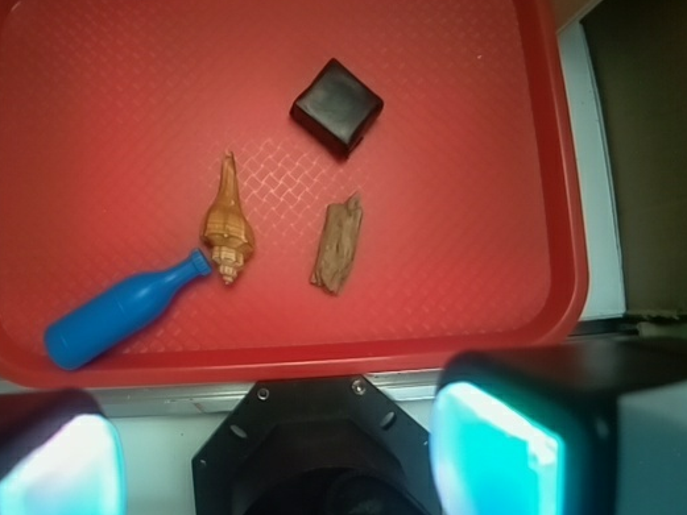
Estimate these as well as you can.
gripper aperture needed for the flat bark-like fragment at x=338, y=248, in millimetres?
approx. 24 millimetres

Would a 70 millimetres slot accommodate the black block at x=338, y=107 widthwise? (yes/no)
yes

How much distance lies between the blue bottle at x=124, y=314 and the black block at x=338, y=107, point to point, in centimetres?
approx. 18.1 centimetres

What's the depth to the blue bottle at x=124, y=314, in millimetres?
approx. 254 millimetres

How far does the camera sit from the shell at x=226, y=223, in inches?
approx. 10.3 inches

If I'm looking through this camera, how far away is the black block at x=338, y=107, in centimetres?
approx. 27.1 centimetres

